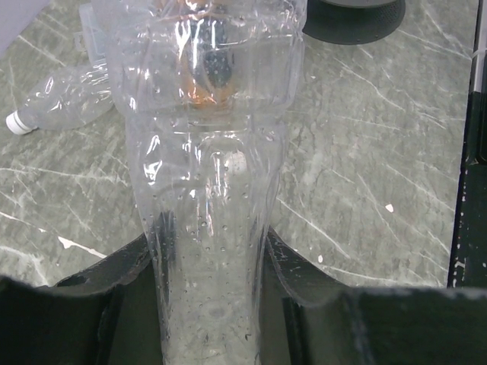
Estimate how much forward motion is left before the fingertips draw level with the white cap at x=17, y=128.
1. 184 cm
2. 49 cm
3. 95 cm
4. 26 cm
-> 4
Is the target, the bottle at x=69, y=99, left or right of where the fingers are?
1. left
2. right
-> 1
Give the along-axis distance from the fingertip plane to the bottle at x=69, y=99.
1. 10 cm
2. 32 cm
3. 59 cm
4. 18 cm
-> 2
